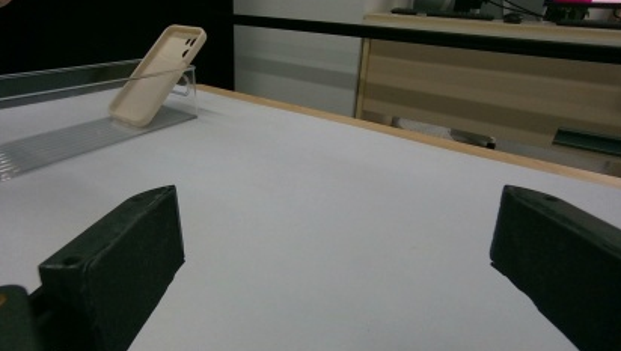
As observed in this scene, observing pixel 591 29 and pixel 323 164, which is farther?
pixel 591 29

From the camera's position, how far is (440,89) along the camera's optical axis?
1.382 metres

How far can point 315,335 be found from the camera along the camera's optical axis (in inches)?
7.10

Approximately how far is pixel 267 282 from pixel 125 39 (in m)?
1.215

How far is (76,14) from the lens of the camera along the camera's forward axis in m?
0.972

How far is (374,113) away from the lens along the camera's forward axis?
1.642 metres

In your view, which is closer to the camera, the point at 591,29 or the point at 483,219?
the point at 483,219

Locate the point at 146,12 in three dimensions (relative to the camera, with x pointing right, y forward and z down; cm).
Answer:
(-58.2, 115.0, -57.9)

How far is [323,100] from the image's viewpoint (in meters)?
1.647

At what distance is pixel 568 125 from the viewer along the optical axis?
120.5 cm

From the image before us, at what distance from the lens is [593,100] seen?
1138mm

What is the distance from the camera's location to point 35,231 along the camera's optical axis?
0.244 m

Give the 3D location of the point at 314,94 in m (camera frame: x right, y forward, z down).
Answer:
(0.019, 1.655, -0.411)

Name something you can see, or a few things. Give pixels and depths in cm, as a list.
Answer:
- case [157, 76]: 42.0 cm

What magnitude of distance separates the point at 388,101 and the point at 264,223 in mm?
1370

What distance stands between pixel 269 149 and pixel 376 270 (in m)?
0.219

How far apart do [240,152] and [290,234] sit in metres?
0.164
